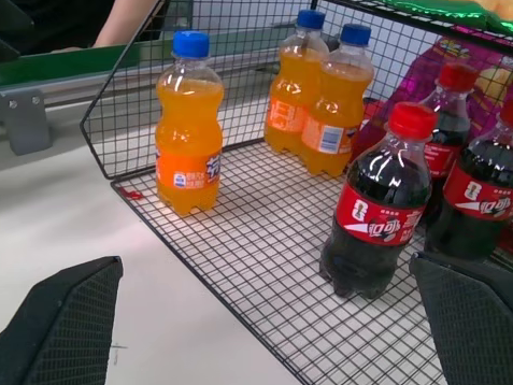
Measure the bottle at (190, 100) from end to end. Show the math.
Real size: about 15.4 cm
Opposite edges: (190, 32), (190, 211)
Size in the image = 211 - 32 = 179 px
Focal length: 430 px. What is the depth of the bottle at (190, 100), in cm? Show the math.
Depth = focal length * real size / size in the image = 430 * 15.4 / 179 = 37.0 cm
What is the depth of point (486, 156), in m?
0.33
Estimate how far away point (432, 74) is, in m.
0.47
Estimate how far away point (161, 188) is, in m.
0.40
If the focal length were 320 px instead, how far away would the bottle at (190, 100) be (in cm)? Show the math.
Depth = focal length * real size / size in the image = 320 * 15.4 / 179 = 27.5 cm
